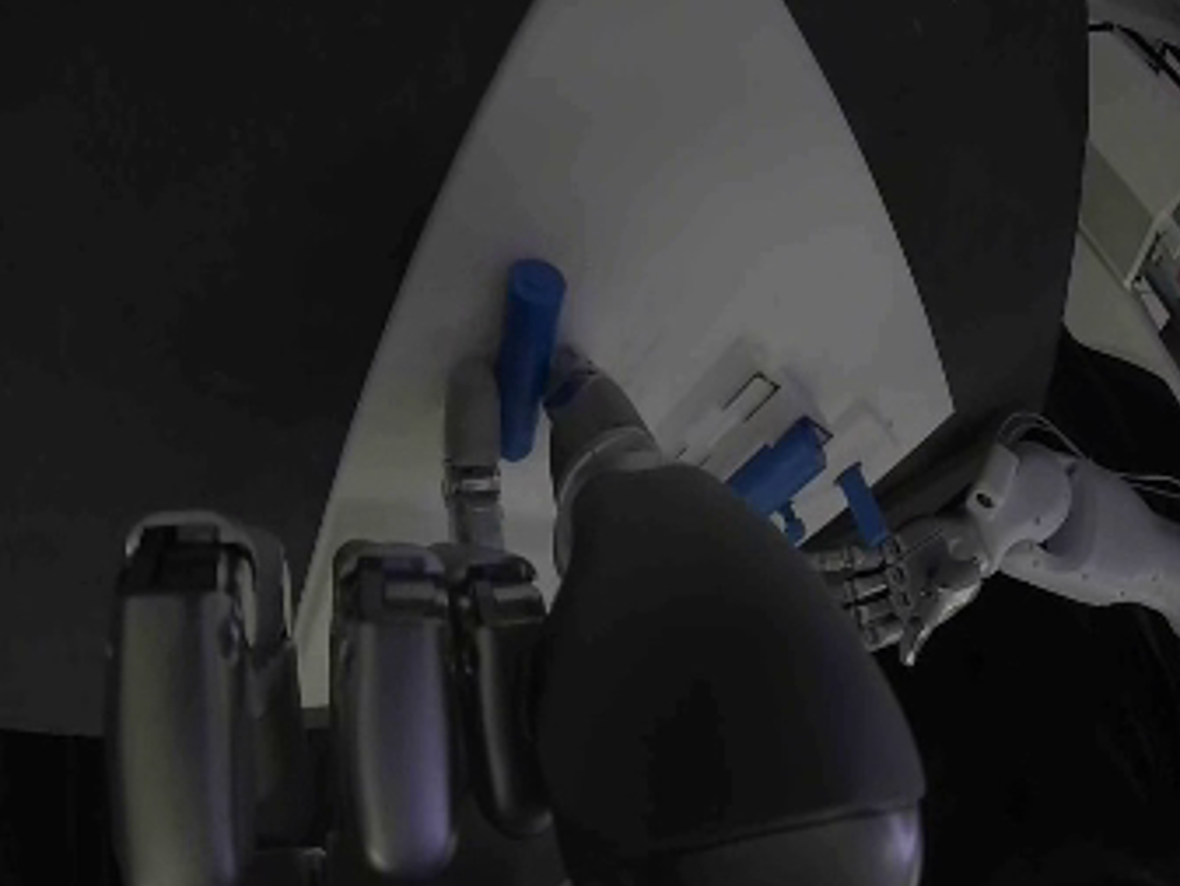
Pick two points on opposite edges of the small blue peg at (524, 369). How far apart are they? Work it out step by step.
Actual size ≈ 5.3 cm
Opposite edges: (512, 461), (539, 260)
Size in the image = √((539 − 512)² + (461 − 260)²) = 203 px
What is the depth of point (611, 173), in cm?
10.1
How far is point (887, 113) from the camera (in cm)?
10.4
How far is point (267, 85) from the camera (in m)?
0.07
